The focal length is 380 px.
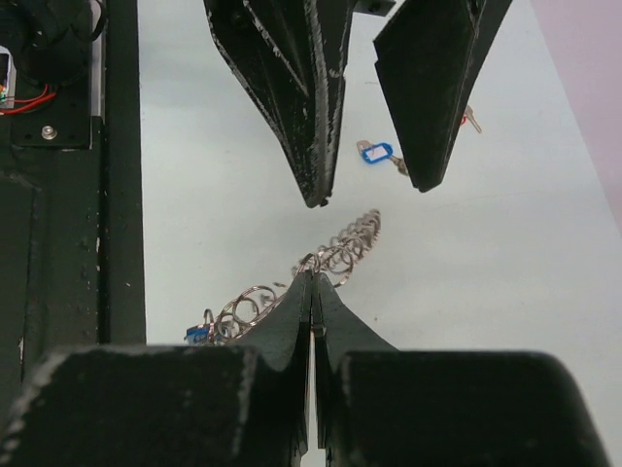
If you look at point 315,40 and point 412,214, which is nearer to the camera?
point 315,40

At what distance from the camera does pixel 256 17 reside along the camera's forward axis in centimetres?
12.4

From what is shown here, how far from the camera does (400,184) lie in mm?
515

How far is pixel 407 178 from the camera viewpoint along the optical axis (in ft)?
1.708

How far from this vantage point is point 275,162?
1.544 feet

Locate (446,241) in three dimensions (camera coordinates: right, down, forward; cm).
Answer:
(17.5, 0.8, 50.7)

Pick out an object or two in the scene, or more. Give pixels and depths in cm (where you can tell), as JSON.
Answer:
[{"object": "table", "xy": [505, 293], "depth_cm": 50.9}, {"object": "floppy silver coiled-metal keyring", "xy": [342, 249]}, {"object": "blue-tagged key", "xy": [376, 152], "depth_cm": 51.3}]

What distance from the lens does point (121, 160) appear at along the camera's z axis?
427 mm

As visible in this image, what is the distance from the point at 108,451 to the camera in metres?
0.029

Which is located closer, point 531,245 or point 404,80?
point 404,80

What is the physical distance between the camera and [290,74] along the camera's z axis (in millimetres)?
123

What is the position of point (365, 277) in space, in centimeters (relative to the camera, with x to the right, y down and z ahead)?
(6.1, 5.0, 45.9)

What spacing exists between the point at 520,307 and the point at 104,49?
62.4cm

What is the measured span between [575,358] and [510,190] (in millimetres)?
249

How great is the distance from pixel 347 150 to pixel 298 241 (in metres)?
0.148

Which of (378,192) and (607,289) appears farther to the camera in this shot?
(607,289)

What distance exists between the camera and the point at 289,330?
8.8 cm

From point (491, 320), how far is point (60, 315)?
0.488 meters
